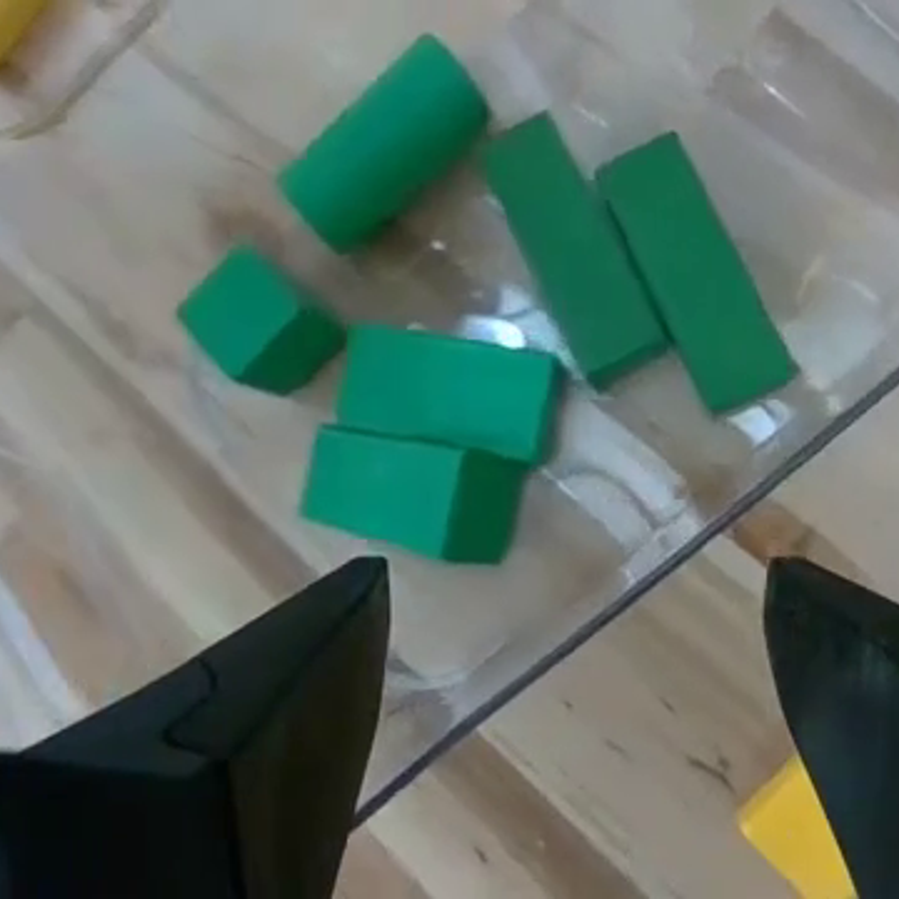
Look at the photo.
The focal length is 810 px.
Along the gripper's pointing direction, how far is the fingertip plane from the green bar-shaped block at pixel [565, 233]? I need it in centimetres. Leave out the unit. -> 13.4
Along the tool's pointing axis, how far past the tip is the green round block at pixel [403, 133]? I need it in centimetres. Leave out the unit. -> 14.6
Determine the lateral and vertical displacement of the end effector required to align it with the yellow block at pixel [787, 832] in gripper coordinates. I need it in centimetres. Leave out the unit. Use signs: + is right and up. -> [5.7, -9.9]
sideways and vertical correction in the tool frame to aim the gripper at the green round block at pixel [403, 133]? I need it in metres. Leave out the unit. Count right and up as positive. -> [-0.041, 0.063]
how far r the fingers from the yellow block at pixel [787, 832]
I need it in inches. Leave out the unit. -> 5.0
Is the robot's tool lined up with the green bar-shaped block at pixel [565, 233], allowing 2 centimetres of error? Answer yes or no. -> No.
